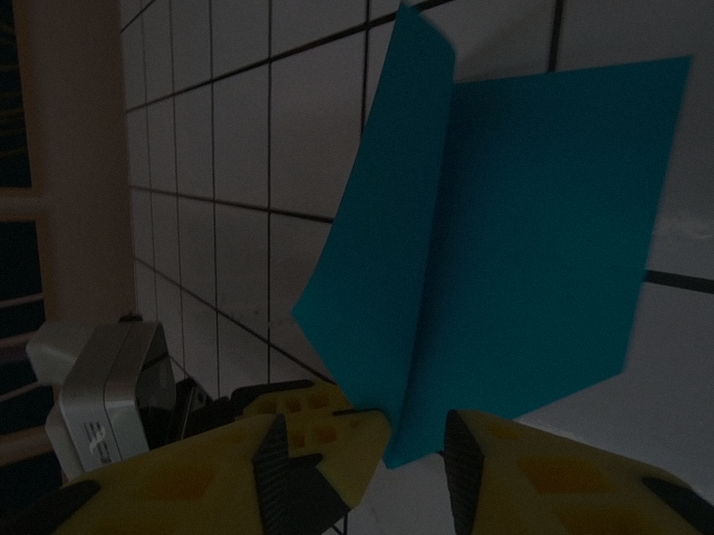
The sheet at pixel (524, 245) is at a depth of 6.5 inches.
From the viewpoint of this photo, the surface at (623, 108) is 5.3 inches away.
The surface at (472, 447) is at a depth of 2.9 inches.
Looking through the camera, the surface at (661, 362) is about 5.3 inches away.
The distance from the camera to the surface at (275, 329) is 12.8 inches.
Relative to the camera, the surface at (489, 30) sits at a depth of 6.6 inches.
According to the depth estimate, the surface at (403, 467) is 9.2 inches from the camera.
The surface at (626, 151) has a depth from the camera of 5.4 inches.
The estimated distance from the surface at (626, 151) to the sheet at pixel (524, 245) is 1.8 inches.
